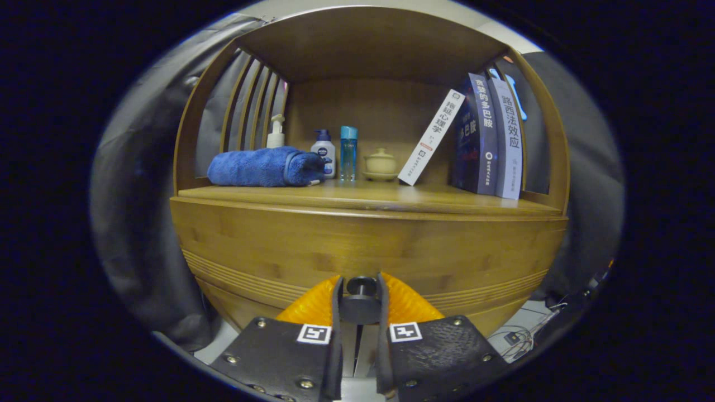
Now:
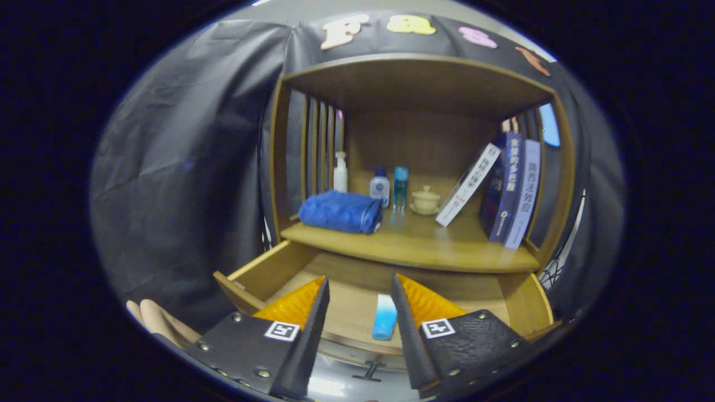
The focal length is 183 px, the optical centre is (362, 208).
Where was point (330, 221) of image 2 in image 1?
[243, 169]
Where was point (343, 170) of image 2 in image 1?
[279, 134]
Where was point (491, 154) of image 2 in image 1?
[456, 98]
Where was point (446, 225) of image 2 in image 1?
[412, 184]
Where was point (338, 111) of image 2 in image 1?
[283, 81]
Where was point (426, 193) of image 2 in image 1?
[381, 154]
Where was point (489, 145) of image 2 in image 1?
[451, 91]
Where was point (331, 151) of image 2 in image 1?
[267, 116]
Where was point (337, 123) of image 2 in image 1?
[279, 90]
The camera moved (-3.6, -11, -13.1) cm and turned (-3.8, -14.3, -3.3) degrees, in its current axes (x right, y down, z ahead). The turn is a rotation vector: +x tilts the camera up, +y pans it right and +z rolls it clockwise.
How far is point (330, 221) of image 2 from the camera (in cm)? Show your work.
In image 1: (243, 169)
Lens distortion: too large to triangulate
Estimated depth ≈ 36.6 cm
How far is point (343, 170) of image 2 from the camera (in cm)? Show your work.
In image 1: (279, 134)
Lens distortion: too large to triangulate
Estimated depth ≈ 53.8 cm
